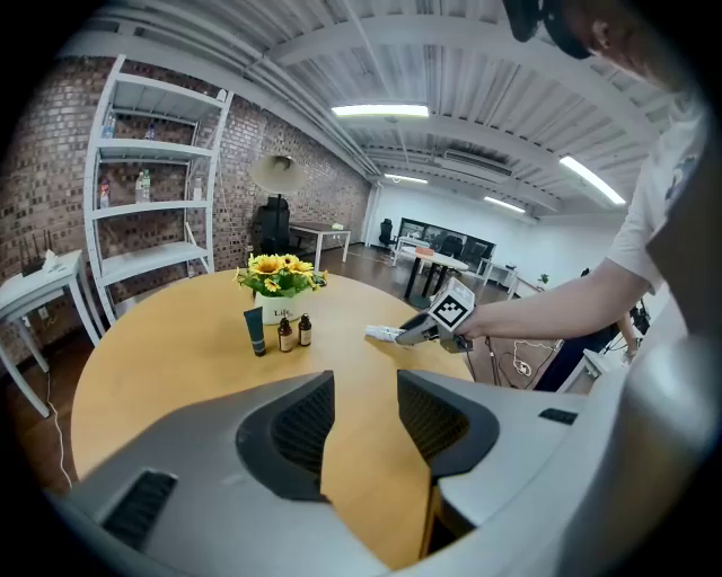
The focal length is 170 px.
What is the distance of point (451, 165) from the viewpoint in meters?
3.02

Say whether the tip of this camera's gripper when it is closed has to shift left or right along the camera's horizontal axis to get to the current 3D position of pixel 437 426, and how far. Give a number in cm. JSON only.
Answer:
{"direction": "right", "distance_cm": 3.1}

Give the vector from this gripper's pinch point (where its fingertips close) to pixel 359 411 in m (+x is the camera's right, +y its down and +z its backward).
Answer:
(-0.018, 0.175, -0.149)

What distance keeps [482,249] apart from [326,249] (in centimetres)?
511.5

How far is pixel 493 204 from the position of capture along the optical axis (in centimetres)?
453.4

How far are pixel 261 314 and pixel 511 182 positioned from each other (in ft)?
17.72

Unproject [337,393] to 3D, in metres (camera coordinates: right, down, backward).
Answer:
(-0.051, 0.209, -0.285)

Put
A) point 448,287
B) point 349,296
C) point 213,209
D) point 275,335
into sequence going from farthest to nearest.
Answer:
point 213,209, point 349,296, point 275,335, point 448,287

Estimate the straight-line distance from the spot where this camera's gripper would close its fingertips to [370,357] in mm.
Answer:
309

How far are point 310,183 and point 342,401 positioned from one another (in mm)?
3658

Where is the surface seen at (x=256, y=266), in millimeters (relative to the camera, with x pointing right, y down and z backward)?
(-266, -40, -377)

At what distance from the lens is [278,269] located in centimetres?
37.0

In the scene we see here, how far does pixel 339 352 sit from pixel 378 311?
250 mm

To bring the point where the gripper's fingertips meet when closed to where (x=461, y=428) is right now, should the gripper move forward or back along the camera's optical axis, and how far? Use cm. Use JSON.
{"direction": "back", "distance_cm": 5.4}

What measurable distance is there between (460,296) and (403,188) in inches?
241.46

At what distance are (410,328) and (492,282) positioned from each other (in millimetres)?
6496

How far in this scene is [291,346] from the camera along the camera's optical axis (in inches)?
13.82

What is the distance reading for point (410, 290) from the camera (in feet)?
8.68

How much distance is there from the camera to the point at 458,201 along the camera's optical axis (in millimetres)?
4974

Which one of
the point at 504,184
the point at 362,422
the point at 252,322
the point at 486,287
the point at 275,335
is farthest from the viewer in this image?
the point at 486,287

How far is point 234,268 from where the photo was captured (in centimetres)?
207.2

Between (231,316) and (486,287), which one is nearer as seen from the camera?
(231,316)

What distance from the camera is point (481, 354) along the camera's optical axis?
1654mm

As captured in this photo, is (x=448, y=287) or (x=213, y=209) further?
(x=213, y=209)

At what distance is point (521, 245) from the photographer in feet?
15.11

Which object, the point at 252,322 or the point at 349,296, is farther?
the point at 349,296

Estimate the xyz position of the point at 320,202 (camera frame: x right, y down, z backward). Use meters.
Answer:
(-0.985, -1.798, -3.529)
